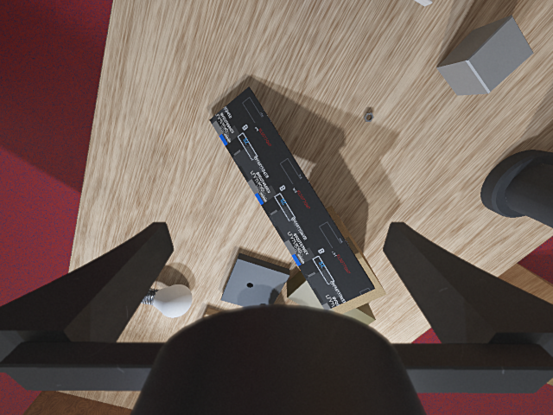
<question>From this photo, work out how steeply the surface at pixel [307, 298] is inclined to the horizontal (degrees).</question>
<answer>0 deg</answer>
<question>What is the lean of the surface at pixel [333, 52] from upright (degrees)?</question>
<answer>90 deg</answer>
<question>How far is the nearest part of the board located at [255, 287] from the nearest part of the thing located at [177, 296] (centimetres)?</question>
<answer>4.7 cm</answer>
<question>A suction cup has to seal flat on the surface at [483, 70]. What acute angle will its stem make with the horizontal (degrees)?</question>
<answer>90 deg</answer>
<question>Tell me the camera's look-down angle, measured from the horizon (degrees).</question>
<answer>64 deg</answer>
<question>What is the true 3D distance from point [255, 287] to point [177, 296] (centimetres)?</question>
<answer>12.4 cm</answer>
